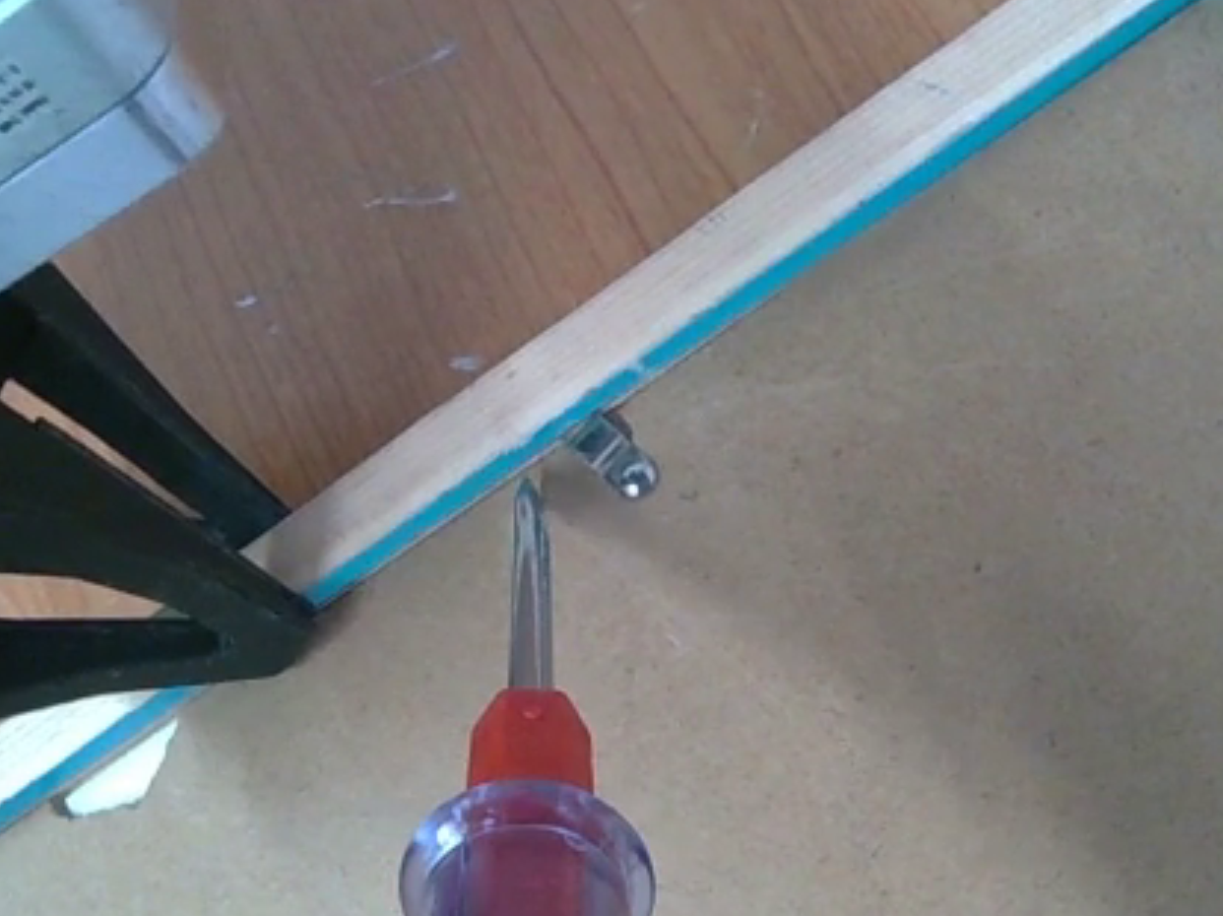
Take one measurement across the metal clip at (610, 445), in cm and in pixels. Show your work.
True span ≈ 1.8 cm
Endpoints: (584, 419), (653, 488)
Apparent span = √((653 - 584)² + (488 - 419)²) = 98 px
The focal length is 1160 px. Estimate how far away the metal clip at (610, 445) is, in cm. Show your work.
Distance = focal length · true span / apparent span = 1160 · 1.8 / 98 = 21.3 cm
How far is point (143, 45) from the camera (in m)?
0.115
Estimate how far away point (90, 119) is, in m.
0.118
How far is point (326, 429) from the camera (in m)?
0.230
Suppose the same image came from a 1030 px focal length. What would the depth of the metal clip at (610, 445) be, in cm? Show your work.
Distance = focal length · true span / apparent span = 1030 · 1.8 / 98 = 18.9 cm
